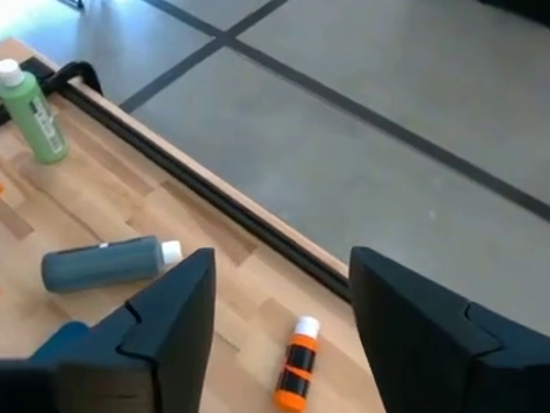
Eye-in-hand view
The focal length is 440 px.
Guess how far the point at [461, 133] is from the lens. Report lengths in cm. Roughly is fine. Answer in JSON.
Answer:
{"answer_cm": 191}
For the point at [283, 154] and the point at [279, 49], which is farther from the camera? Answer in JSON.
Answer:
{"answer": "point at [279, 49]"}
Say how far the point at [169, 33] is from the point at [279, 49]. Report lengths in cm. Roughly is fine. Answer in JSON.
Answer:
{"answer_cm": 57}
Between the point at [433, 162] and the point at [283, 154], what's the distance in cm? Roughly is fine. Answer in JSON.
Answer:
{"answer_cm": 61}
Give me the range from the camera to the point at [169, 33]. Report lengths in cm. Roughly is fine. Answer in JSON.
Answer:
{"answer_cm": 218}
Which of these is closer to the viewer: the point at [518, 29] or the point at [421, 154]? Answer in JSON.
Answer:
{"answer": "point at [421, 154]"}
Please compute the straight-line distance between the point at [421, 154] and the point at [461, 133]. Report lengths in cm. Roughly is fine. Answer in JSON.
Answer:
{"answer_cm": 23}
